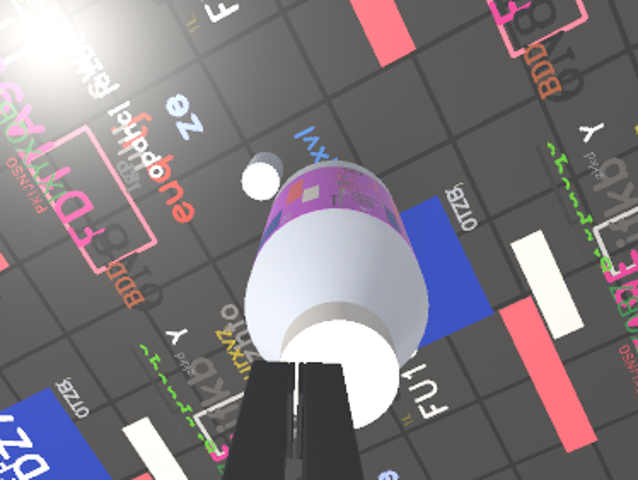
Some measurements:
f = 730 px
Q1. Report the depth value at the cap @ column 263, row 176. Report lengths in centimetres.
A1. Along the camera's viewing axis, the cap @ column 263, row 176 is 29.2 centimetres out.

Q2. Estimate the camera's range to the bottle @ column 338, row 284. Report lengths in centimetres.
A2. In camera coordinates, the bottle @ column 338, row 284 has a depth of 19.7 centimetres.

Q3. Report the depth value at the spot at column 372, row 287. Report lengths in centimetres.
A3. The spot at column 372, row 287 has a depth from the camera of 20.0 centimetres.

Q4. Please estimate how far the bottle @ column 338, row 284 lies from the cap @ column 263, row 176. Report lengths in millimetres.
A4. The bottle @ column 338, row 284 and the cap @ column 263, row 176 are 105 millimetres apart.

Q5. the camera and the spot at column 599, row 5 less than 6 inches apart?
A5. No.

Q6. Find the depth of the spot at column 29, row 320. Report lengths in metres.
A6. The estimated depth of the spot at column 29, row 320 from the camera is 0.339 metres.

